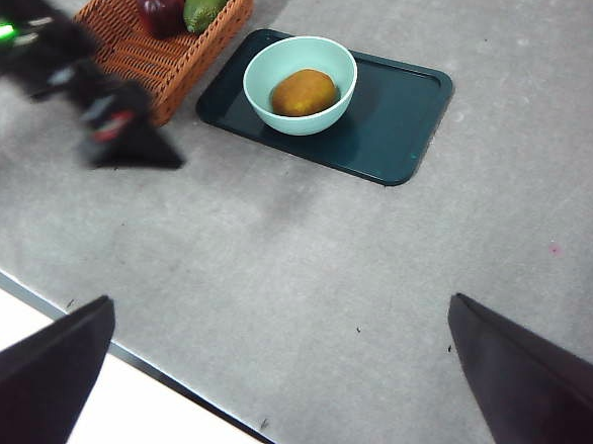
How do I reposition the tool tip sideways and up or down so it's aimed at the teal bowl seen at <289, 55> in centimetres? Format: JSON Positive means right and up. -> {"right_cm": 1.0, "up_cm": 3.8}
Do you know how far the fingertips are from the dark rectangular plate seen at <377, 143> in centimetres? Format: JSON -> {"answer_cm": 38.9}
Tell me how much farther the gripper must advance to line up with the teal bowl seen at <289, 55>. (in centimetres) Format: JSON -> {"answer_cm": 43.6}
